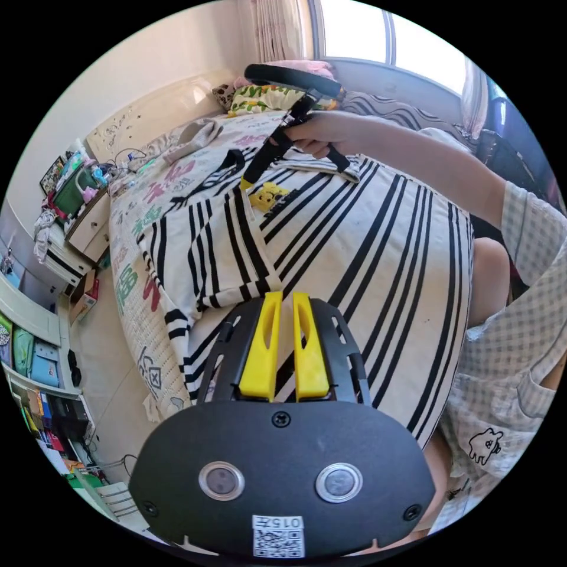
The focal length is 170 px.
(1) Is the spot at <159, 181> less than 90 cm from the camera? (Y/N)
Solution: Y
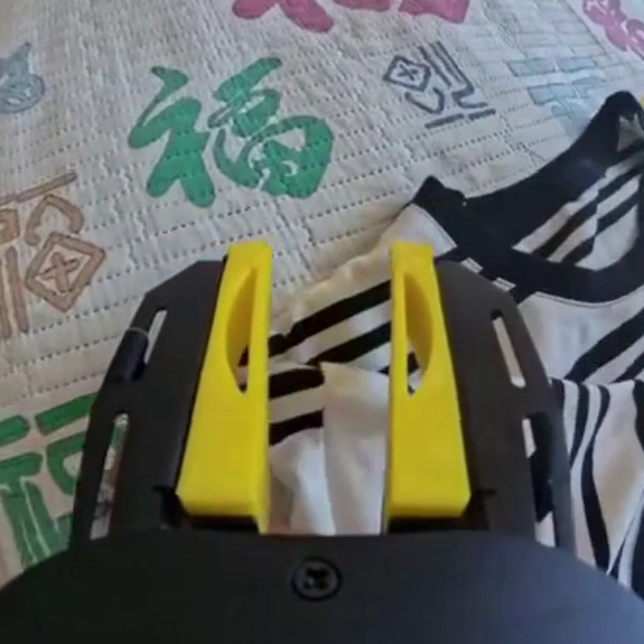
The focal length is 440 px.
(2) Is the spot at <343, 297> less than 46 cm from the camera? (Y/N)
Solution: Y
